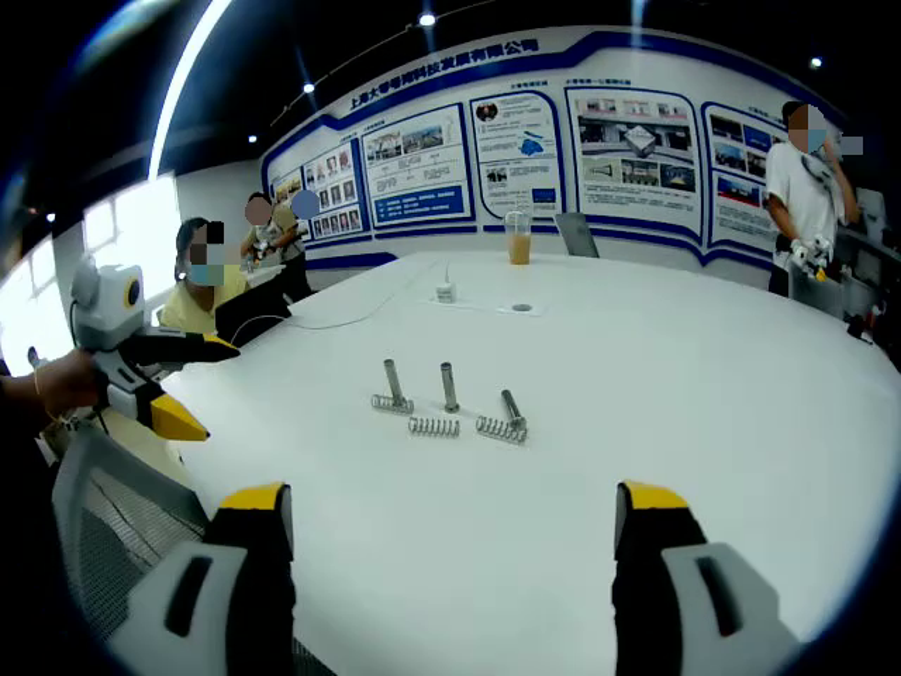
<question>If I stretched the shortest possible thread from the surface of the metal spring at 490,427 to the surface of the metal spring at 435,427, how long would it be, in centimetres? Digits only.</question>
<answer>1.7</answer>
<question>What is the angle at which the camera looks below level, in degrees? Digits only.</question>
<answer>26</answer>
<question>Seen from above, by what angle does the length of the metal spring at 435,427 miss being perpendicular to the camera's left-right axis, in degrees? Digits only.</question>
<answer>76</answer>
